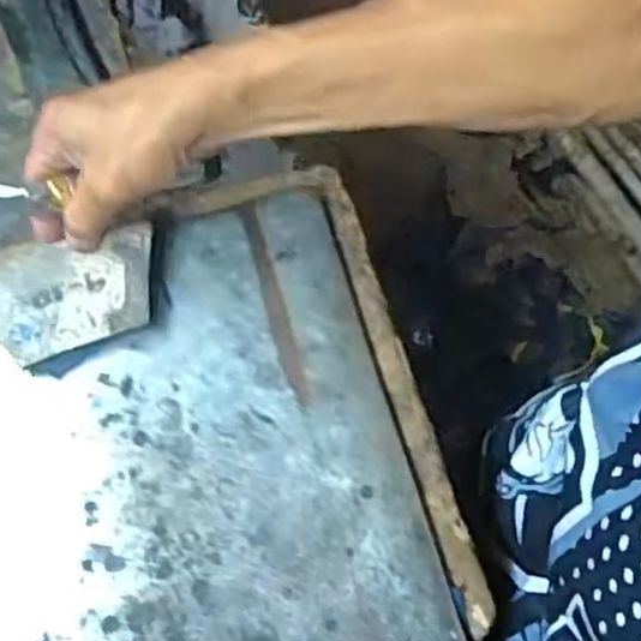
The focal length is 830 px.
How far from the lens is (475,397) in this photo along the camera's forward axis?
1.482m

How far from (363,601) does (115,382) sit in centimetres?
19.8

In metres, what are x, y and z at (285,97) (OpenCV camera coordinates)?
(-0.017, -0.108, 0.426)

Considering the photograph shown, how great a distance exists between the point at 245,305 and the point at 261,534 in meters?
0.143

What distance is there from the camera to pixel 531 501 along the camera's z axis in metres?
0.507

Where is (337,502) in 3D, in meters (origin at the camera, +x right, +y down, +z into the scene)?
(0.011, 0.107, 0.474)

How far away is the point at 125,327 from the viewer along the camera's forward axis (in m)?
0.503

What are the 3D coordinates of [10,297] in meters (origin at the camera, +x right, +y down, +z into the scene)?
(-0.180, -0.011, 0.497)

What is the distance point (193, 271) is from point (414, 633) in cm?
25.8

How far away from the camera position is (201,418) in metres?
0.497

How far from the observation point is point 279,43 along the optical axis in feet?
1.354

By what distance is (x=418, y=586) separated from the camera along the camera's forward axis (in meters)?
0.452

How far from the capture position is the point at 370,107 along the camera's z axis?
0.426 meters

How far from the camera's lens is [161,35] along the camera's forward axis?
1.045 m

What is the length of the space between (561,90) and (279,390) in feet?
0.753

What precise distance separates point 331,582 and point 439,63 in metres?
0.278

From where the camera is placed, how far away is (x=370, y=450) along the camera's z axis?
484mm

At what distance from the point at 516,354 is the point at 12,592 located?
124.0 cm
